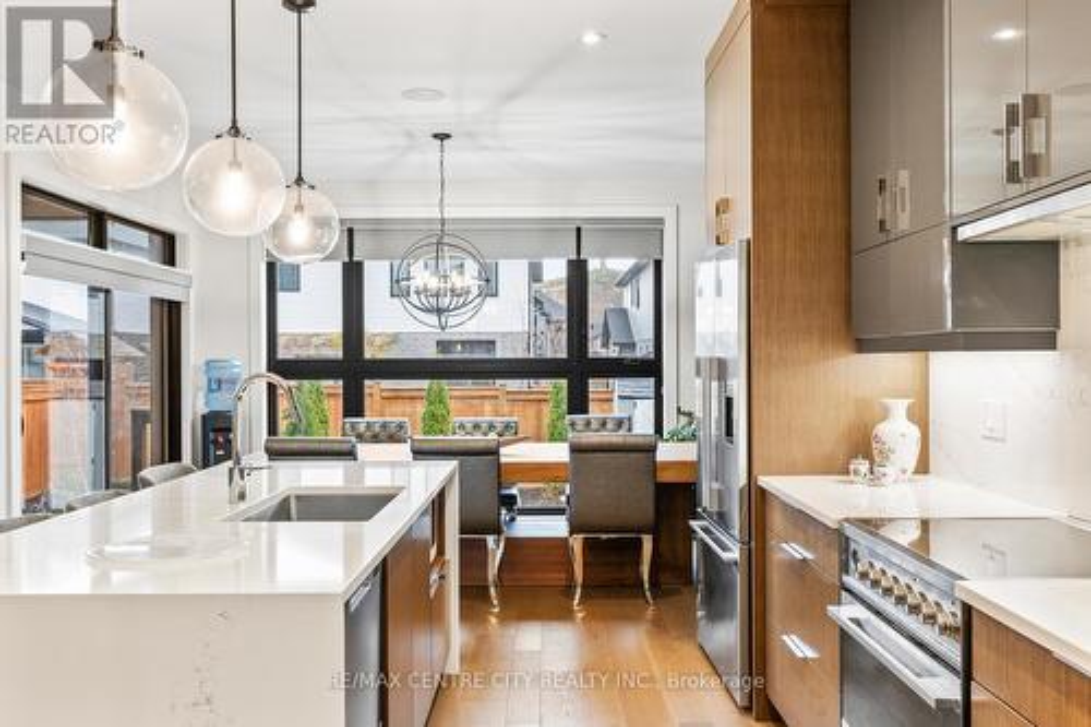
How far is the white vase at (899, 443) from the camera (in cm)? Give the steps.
Endpoints: (895, 397), (895, 478)
Physical span: about 27.4 cm
Span in the image = 478 - 397 = 81 px
Focal length: about 900 px
Distance = focal length * physical span / span in the image = 900 * 27.4 / 81 = 304.4 cm
